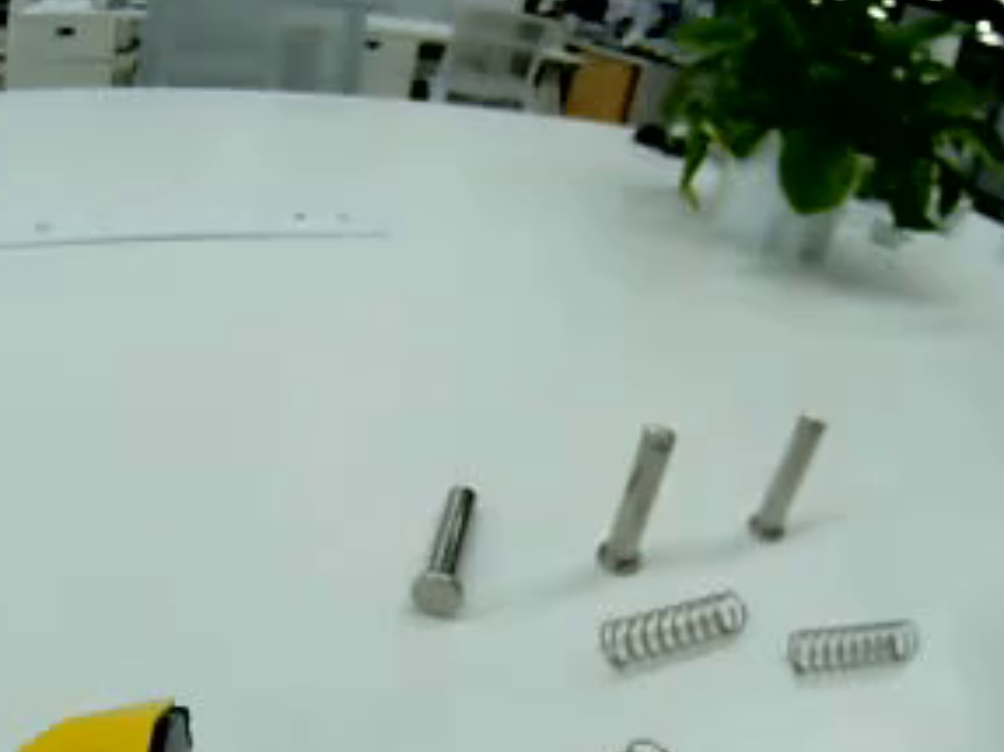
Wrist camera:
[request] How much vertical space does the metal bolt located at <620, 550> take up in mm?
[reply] 57
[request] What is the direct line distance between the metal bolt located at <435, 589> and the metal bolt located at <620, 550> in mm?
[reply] 76
